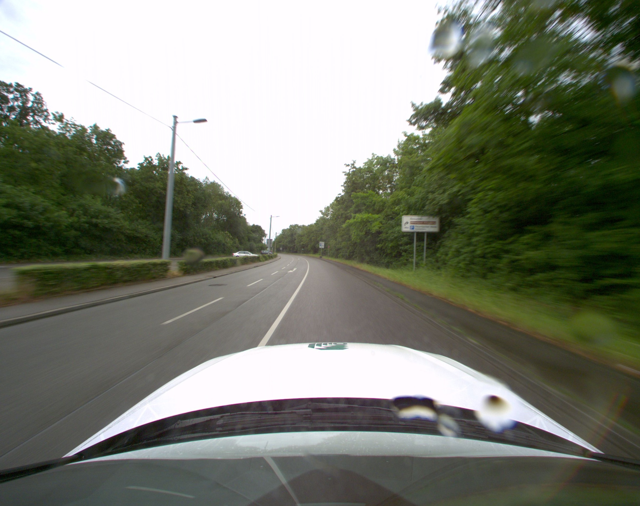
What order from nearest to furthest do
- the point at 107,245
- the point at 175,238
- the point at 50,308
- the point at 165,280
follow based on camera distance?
the point at 50,308 < the point at 165,280 < the point at 107,245 < the point at 175,238

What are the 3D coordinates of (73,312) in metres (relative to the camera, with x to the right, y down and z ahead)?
(-6.52, 1.57, 6.23)

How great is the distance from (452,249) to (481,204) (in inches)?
92.3

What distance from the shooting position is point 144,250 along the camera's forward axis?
118ft

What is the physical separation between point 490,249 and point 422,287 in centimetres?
283

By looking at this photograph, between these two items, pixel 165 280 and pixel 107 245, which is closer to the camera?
pixel 165 280

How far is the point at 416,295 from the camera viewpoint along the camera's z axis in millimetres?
7725

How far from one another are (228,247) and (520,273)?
63629 millimetres

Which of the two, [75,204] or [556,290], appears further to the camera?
[75,204]

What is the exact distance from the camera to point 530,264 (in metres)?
7.28

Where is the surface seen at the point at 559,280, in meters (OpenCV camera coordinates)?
(7.00, 0.85, 7.14)

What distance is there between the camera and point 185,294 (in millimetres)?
9017

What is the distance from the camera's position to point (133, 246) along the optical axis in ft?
110

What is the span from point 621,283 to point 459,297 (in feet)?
10.7

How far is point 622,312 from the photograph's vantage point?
15.6ft

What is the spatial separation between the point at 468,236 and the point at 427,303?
6490 millimetres

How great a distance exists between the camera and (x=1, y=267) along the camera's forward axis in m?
16.0

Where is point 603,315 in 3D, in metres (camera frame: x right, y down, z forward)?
(6.04, 1.36, 5.19)

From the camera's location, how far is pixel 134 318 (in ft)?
18.6

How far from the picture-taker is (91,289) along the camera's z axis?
851 cm

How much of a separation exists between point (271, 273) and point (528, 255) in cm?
1456

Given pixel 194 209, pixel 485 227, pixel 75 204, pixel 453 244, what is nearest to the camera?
pixel 485 227

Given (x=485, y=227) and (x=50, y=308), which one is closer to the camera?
(x=50, y=308)
